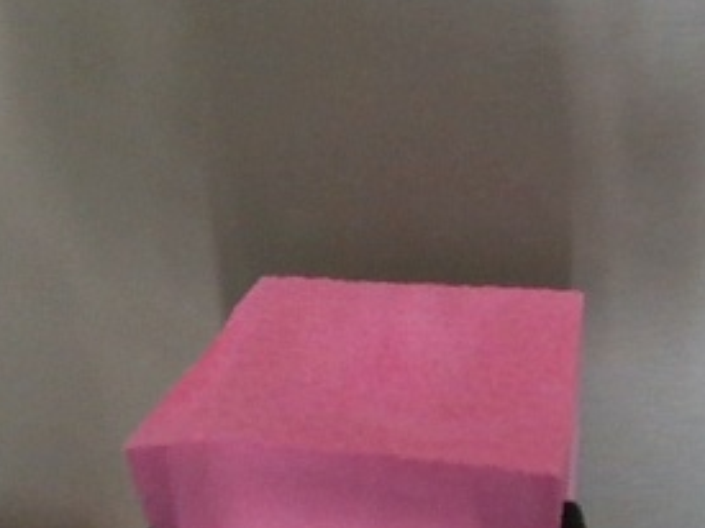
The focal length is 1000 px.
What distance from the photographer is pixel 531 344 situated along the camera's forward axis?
0.492 feet

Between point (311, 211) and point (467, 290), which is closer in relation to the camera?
point (467, 290)

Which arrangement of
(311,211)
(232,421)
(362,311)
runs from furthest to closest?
(311,211) > (362,311) > (232,421)

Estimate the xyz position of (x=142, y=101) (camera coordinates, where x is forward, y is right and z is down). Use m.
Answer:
(0.200, -0.041, -0.033)

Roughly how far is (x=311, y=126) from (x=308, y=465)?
0.268 feet

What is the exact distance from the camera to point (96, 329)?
0.717 feet

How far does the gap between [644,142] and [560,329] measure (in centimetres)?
4.2

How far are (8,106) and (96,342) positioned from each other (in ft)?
0.173

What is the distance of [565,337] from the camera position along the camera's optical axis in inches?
5.95

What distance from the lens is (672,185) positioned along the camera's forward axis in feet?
0.569

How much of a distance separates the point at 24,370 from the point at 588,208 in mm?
129

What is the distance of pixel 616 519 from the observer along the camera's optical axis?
0.195m

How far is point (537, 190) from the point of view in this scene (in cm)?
18.1

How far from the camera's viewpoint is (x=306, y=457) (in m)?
0.128

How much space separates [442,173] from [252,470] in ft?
0.251

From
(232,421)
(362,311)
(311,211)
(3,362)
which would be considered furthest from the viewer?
(3,362)

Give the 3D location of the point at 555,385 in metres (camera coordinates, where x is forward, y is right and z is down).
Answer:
(0.139, 0.029, 0.017)

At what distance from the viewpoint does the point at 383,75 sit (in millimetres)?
184

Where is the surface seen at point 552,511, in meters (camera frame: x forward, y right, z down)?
(0.123, 0.025, 0.031)

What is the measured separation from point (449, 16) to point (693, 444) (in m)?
0.093

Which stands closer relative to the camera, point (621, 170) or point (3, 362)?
point (621, 170)

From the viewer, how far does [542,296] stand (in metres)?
0.164
